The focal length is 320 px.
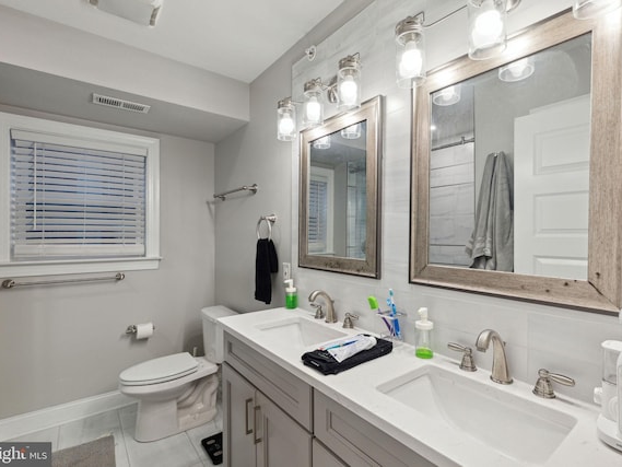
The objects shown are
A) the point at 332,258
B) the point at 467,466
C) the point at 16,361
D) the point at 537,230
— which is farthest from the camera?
the point at 16,361

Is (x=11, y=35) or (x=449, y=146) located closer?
(x=449, y=146)

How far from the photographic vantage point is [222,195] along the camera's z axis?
8.61ft

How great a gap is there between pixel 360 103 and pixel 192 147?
6.20 ft

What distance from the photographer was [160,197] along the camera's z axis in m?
2.67

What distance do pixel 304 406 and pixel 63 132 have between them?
8.08ft

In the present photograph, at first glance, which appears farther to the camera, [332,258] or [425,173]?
[332,258]

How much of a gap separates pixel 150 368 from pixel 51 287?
915mm

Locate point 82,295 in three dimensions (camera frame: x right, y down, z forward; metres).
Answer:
(-1.64, 0.45, 2.38)

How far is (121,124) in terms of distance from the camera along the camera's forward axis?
247 centimetres

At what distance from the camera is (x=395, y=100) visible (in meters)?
1.30

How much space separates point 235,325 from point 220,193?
158cm

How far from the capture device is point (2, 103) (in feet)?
6.95

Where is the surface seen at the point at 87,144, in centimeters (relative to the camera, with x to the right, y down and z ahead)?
(-162, -65, 241)

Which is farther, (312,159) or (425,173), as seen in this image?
(312,159)

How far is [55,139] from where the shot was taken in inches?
90.5

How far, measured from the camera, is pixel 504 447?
32.3 inches

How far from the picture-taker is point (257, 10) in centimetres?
164

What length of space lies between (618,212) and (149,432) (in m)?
2.54

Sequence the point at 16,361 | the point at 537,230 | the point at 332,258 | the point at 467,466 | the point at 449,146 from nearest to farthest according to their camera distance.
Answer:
the point at 467,466 < the point at 537,230 < the point at 449,146 < the point at 332,258 < the point at 16,361

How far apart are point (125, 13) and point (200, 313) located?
2159 millimetres

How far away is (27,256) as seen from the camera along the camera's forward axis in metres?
2.22

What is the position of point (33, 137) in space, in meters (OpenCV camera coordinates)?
(-1.85, -0.64, 2.23)
